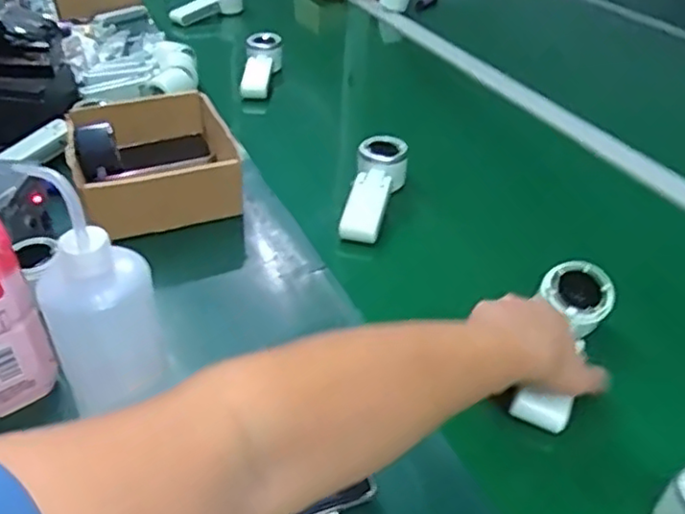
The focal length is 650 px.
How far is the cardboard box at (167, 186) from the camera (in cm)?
77.7
